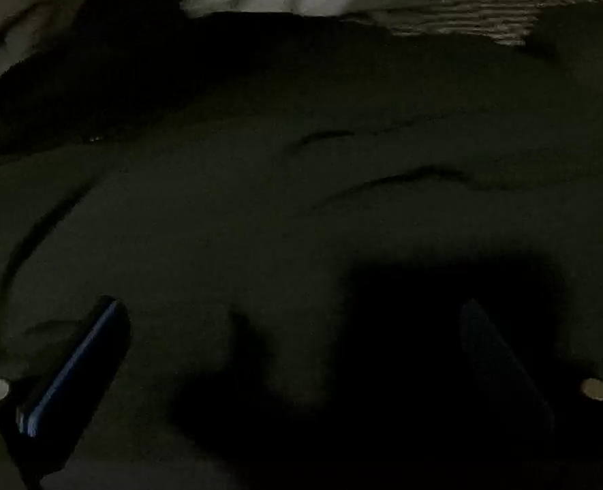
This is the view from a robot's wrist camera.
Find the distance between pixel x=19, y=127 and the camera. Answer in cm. Somewhere near 24.5 centimetres.
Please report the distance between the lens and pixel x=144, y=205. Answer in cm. 20.5 centimetres from the camera.
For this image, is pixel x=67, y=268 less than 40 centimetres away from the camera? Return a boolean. True
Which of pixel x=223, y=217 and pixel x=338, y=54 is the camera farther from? Pixel x=338, y=54 is the more distant one.
